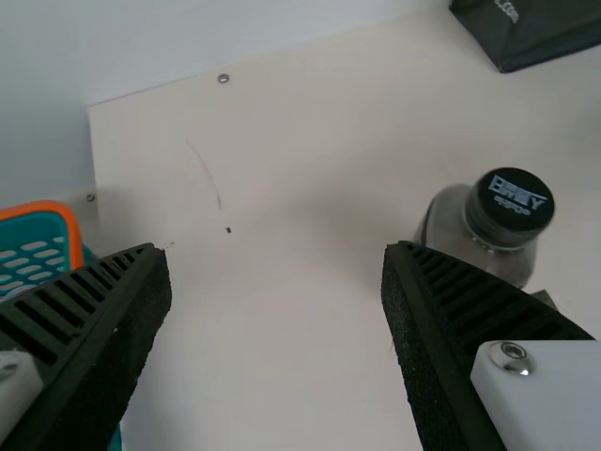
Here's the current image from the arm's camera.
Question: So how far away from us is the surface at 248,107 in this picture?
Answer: 0.435 m

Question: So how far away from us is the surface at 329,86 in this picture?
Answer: 0.441 m

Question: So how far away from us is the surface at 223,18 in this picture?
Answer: 0.412 m

